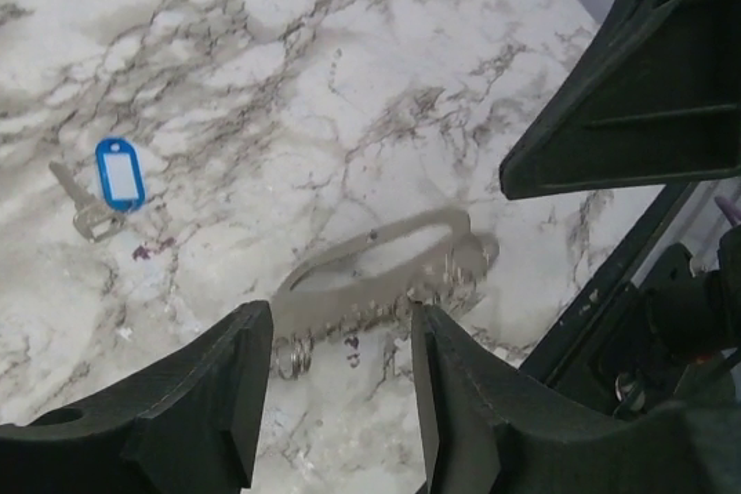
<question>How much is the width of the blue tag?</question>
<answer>I'd put it at 2.2 cm.</answer>
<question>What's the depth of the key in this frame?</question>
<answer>29.9 cm from the camera.</answer>
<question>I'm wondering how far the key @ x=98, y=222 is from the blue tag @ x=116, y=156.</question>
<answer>Approximately 4.4 cm.</answer>
